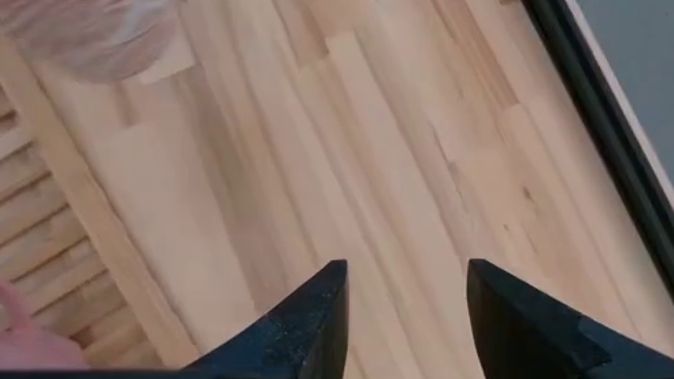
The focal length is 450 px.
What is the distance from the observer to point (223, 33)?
35.1 cm

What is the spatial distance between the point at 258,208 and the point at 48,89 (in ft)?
0.60

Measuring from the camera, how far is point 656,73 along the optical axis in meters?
1.25

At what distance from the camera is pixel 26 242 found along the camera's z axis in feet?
1.08

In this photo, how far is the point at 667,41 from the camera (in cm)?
126.9

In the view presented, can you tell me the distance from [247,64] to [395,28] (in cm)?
11.8

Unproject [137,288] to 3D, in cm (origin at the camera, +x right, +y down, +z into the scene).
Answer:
(-13.2, 6.6, 30.4)

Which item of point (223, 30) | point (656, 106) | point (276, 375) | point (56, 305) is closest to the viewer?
point (276, 375)

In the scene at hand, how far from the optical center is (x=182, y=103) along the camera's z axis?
34.3cm

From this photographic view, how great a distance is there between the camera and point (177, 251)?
0.33 m

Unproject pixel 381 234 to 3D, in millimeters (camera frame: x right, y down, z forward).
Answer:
(33, 33, 322)

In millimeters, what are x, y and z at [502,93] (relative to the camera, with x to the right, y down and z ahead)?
(128, -74, 337)

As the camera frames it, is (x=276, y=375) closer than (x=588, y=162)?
Yes

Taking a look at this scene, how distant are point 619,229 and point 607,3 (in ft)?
4.25

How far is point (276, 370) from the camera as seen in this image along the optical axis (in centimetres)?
5.7

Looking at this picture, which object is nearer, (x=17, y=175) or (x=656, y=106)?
(x=17, y=175)

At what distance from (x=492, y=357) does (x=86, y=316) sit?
311 millimetres

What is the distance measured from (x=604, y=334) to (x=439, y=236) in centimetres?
25.9

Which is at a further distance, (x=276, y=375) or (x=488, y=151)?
(x=488, y=151)

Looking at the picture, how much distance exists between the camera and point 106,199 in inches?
12.95

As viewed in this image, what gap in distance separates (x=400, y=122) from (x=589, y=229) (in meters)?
0.16

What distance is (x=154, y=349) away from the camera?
1.017ft

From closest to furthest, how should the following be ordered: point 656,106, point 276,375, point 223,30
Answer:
point 276,375 < point 223,30 < point 656,106
